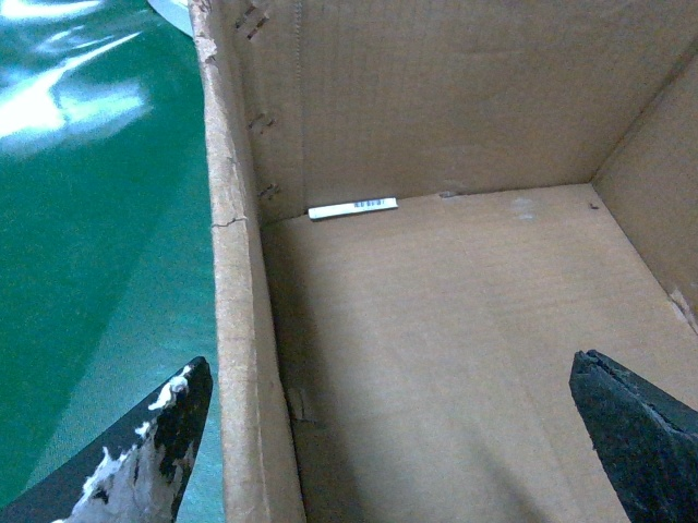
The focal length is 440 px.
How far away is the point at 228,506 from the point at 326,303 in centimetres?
23.4

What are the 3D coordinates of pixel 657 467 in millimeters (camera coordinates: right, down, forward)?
(54, 36, 80)

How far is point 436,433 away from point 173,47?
0.47 meters

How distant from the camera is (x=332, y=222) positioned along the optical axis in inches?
13.30

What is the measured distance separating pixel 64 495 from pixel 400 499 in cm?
20.6

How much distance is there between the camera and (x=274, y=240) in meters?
0.33

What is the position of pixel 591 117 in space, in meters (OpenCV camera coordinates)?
(0.169, -0.115, 0.319)

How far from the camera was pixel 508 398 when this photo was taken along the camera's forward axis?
0.28 meters

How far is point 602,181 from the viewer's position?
1.237 feet

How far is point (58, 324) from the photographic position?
11.66 inches

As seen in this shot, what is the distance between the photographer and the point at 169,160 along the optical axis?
1.261 feet

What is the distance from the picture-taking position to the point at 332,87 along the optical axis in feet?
0.83

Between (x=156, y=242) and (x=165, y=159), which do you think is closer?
(x=156, y=242)

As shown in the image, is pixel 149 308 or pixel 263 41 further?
pixel 149 308

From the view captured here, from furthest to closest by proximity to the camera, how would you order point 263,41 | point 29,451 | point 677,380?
point 677,380 → point 29,451 → point 263,41

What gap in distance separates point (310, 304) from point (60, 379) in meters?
0.16

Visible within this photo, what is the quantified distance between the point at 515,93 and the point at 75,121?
0.38 m

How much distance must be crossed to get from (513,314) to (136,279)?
0.27 meters

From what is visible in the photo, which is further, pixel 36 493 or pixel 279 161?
pixel 279 161

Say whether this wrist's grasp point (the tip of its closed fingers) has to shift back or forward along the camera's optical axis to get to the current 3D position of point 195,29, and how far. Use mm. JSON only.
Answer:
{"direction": "forward", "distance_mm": 32}

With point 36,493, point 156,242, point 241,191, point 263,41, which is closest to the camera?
point 36,493

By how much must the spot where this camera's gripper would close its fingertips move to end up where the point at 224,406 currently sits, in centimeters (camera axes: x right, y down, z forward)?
(-3.2, 0.0, -2.5)

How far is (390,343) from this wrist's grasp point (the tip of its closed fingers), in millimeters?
190

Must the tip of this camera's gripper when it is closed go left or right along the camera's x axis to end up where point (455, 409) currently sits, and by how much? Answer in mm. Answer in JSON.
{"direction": "right", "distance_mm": 49}

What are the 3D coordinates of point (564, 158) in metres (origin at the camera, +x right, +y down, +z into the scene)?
(0.165, -0.094, 0.355)

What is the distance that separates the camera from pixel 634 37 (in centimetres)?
26.8

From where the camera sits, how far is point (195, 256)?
335mm
